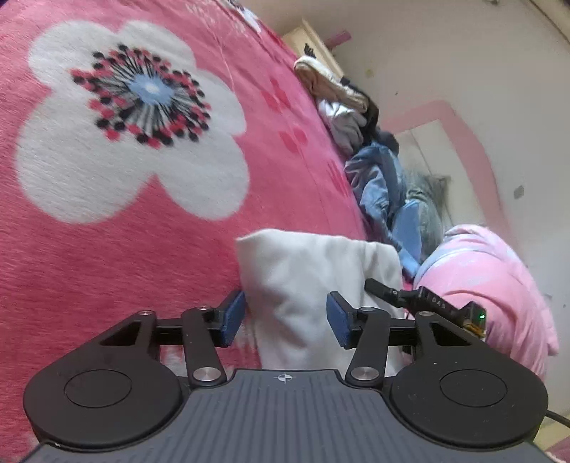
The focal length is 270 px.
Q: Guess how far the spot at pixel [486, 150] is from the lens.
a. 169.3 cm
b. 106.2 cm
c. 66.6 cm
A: b
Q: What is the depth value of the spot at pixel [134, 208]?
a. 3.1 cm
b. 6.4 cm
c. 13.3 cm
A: c
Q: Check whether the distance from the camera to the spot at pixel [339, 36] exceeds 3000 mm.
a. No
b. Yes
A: a
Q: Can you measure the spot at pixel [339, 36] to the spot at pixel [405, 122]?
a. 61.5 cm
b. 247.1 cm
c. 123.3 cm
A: a
